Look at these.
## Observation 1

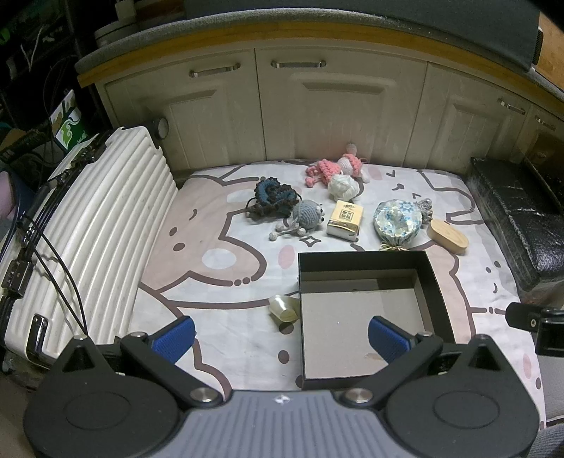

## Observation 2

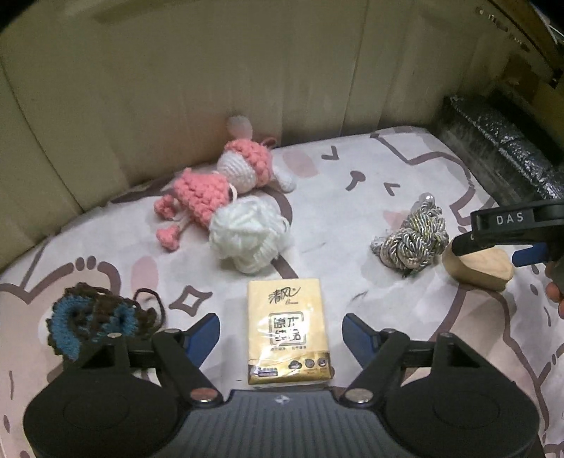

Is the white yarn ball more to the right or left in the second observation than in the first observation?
Left
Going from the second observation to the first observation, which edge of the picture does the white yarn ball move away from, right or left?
Left
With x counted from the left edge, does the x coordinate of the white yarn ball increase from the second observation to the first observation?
Yes
